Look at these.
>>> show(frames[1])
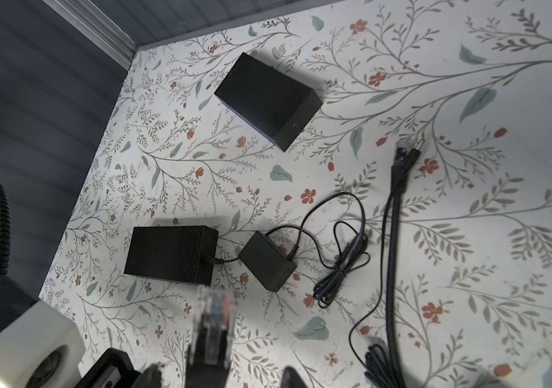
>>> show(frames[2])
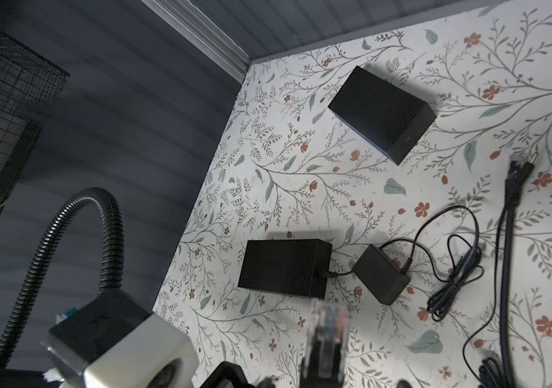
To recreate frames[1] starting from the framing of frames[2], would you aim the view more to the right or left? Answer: Right
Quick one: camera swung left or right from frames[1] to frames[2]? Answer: Left
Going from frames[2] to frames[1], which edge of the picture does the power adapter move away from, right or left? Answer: Right
